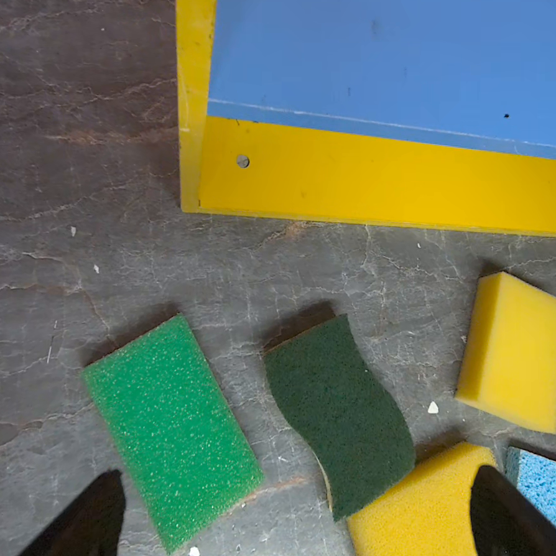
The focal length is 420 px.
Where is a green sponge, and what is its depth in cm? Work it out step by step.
Location: (154, 389)
Opposite edges: (130, 342), (217, 516)
Span in pixels = √((217 - 130)² + (516 - 342)²) = 195 px
True span ≈ 11.3 cm
Depth = focal length × true span / span in pixels = 420 × 11.3 / 195 = 24.3 cm
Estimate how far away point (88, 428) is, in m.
0.265
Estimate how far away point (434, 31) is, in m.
0.214
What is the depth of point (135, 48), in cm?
32.4
